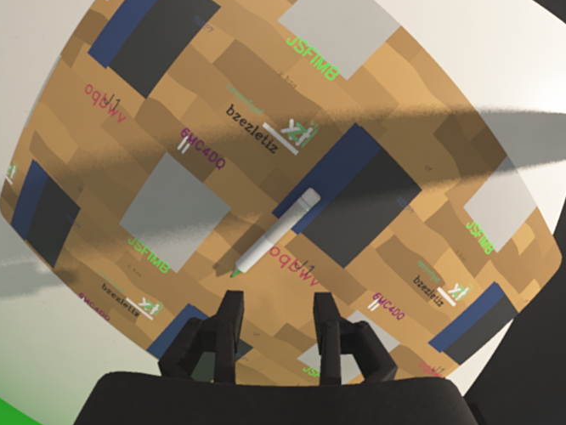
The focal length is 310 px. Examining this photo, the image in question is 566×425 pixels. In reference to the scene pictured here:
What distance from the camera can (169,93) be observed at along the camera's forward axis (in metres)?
0.238

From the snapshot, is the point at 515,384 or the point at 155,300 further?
the point at 515,384

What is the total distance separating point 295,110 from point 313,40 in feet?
0.199

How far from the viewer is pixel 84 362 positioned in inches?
13.54

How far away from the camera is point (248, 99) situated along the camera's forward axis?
0.783 ft

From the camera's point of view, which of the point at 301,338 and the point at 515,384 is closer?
the point at 301,338

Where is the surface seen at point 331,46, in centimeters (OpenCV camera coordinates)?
(3.8, -13.4, 22.3)

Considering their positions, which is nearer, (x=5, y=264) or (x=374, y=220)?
(x=374, y=220)

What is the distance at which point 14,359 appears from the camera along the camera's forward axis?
0.368m

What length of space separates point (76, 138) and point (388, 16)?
1.009ft

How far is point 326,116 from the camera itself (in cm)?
24.1

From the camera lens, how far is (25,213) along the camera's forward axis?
27.7 cm

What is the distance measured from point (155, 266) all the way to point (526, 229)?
1.292 ft

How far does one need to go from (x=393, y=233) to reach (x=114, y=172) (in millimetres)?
265

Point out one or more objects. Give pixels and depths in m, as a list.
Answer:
- marker (276, 231): 0.258 m

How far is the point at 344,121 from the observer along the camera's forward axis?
9.51 inches

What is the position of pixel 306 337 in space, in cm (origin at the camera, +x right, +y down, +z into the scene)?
(2.4, 13.2, 30.7)

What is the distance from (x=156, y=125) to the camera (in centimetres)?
24.6
